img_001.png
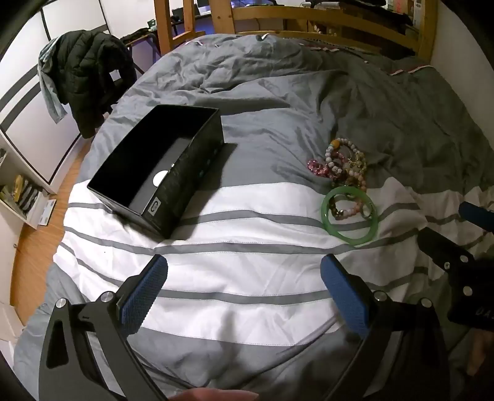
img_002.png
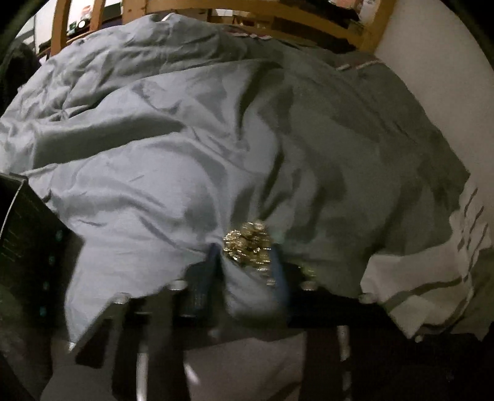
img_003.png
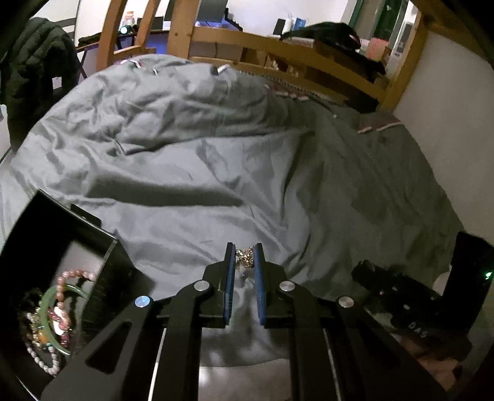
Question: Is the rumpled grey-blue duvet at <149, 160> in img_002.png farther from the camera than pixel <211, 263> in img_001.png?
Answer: No.

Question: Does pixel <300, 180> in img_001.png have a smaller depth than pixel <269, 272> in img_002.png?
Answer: No.

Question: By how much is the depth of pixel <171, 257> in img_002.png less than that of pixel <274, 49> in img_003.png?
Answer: 485 mm.

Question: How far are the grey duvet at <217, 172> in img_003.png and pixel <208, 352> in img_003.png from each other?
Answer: 185 mm.

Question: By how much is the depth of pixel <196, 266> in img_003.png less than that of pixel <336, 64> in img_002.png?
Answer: 253 mm.

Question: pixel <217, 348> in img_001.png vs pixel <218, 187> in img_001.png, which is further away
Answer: Pixel <218, 187> in img_001.png.

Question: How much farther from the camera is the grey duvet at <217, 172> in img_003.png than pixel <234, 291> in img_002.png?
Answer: 115 mm.

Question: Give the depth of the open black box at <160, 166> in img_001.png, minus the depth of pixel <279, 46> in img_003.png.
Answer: -303 mm.

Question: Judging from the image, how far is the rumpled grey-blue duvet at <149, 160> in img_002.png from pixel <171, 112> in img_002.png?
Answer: 56 mm.

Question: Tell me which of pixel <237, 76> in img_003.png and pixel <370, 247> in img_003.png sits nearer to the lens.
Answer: Pixel <370, 247> in img_003.png.

